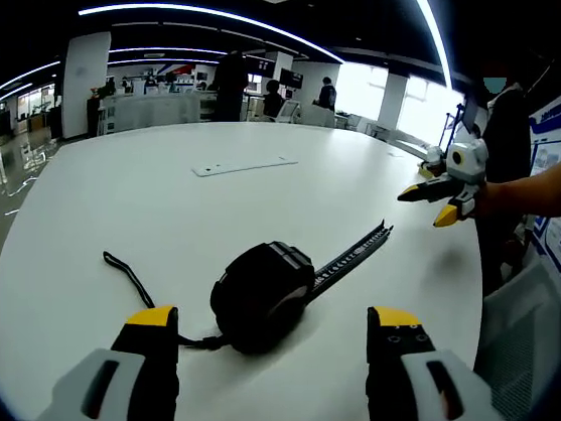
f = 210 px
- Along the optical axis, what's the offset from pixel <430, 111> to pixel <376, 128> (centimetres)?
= 112.5
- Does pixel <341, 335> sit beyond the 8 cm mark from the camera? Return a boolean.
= true
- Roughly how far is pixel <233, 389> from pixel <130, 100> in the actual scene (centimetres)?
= 110.9
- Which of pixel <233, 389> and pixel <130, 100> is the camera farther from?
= pixel <130, 100>
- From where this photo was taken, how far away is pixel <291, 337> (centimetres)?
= 17.0
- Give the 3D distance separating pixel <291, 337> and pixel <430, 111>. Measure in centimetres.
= 606.7
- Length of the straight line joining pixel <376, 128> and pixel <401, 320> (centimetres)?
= 614.7
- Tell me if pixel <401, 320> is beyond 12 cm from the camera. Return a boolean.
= false
